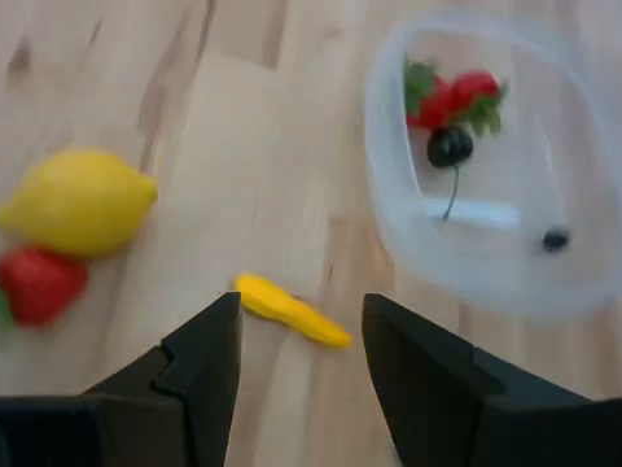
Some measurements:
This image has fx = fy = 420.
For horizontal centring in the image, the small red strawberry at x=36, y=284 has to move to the right.
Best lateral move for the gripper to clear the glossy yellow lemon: right.
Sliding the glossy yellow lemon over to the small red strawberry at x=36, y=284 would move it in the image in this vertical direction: down.
